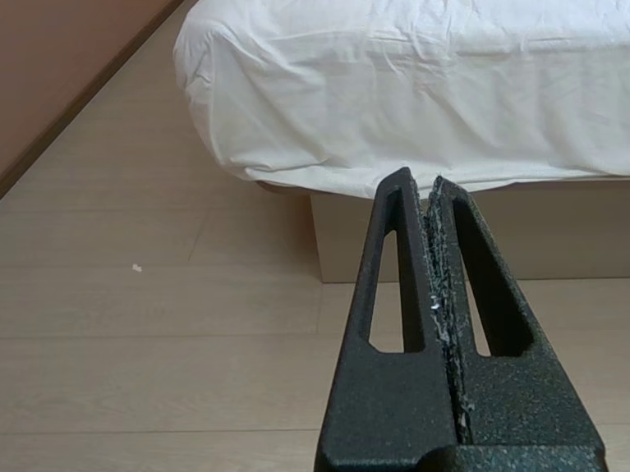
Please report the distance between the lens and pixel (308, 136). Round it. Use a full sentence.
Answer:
Pixel (308, 136) appears at a camera distance of 82 centimeters.
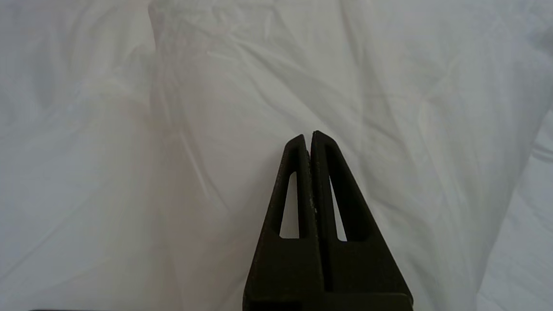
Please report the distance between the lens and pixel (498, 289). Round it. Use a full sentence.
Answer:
Pixel (498, 289) appears at a camera distance of 24 centimeters.
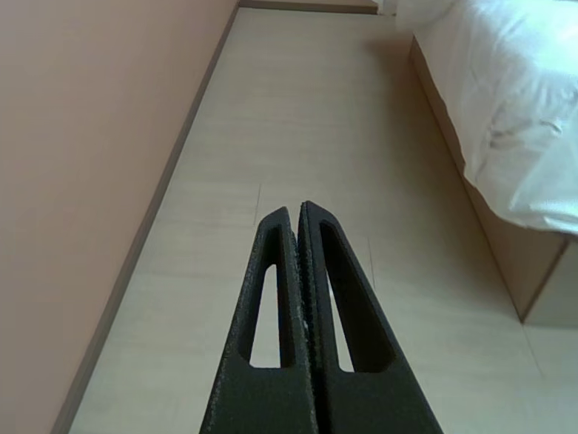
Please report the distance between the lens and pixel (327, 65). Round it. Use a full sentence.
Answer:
Pixel (327, 65) appears at a camera distance of 211 centimeters.
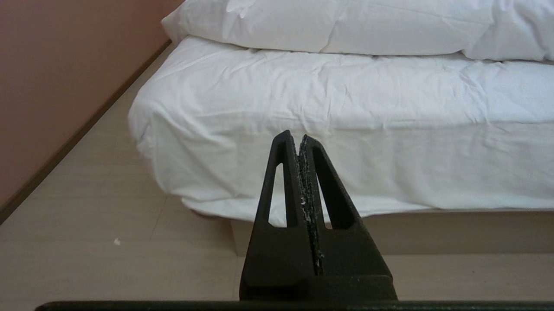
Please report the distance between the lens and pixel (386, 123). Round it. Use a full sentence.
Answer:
Pixel (386, 123) appears at a camera distance of 51 centimeters.
